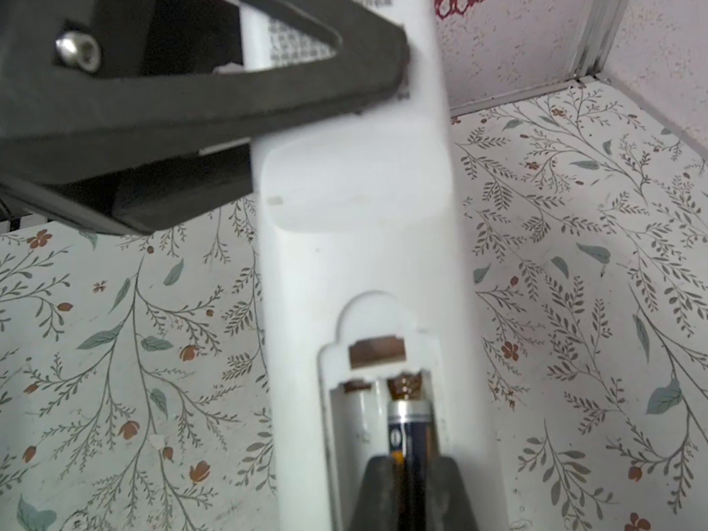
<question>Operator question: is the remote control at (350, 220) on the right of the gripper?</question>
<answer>no</answer>
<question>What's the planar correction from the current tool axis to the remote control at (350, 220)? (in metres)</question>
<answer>left by 0.013 metres, then up by 0.040 metres</answer>
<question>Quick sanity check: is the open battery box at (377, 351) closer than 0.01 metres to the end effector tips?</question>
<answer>no</answer>
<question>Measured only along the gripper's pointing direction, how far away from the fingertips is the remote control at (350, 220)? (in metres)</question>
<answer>0.031 metres</answer>
